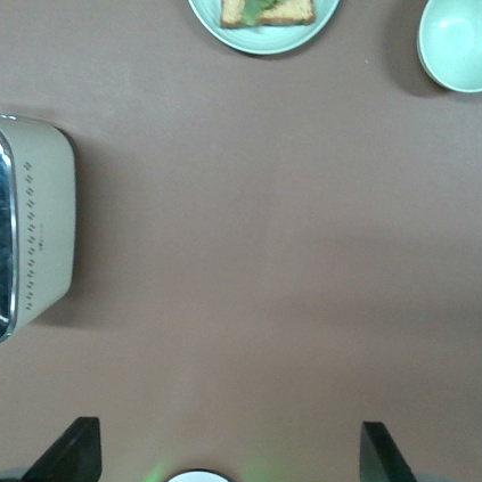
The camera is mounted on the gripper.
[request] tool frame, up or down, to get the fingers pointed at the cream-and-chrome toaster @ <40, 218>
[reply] up
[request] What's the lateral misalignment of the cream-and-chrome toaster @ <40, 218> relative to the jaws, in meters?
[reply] left by 0.238
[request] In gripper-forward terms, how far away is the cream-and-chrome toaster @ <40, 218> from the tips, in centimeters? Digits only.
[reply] 34.5
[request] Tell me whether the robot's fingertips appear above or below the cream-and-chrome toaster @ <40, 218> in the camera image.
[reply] below
